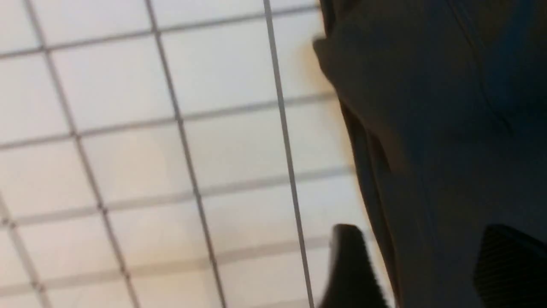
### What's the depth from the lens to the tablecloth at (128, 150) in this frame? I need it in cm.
Approximately 17.8 cm.

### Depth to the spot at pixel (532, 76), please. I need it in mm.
Roughly 170 mm from the viewpoint.

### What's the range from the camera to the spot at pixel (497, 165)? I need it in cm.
It's 18.3 cm away.

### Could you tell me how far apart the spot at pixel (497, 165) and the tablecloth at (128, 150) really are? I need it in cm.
Approximately 17.2 cm.

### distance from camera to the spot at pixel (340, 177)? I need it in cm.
About 19.0 cm from the camera.

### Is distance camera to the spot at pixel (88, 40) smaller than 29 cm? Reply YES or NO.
YES

